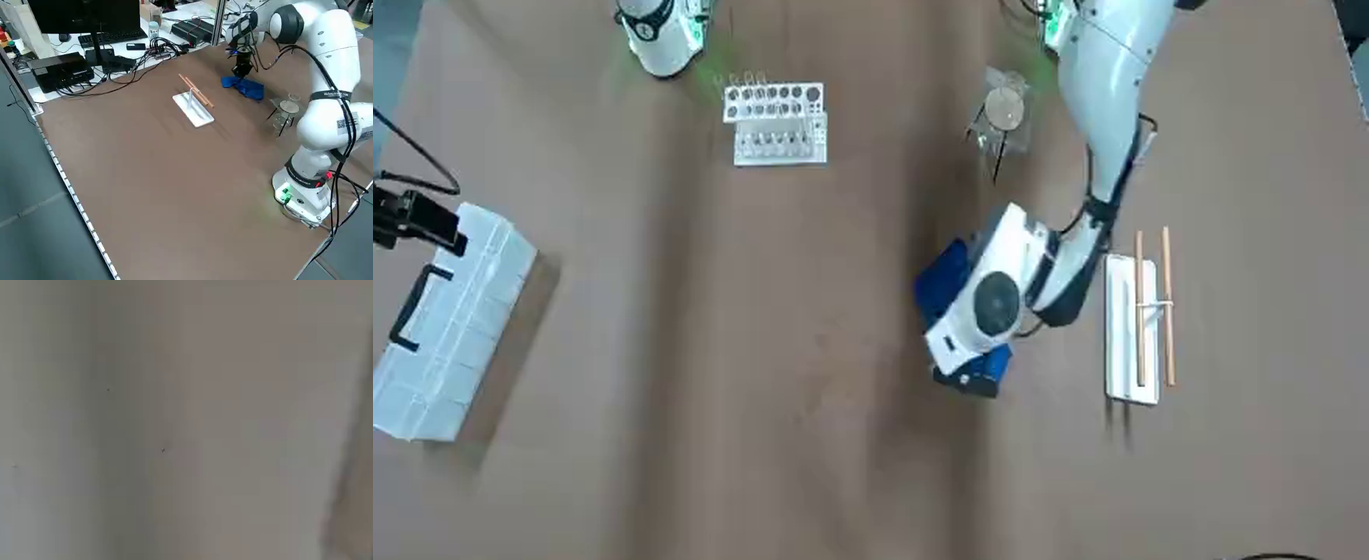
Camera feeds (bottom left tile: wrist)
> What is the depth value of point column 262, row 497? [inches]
Approximately 23.2 inches.
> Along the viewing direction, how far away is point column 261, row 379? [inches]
Approximately 22.7 inches.
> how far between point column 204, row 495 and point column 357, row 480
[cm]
Approximately 20.1 centimetres.
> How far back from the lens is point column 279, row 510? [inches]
Approximately 23.2 inches.
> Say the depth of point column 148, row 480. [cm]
Approximately 59.5 centimetres.
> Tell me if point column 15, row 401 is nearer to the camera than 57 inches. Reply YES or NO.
YES.
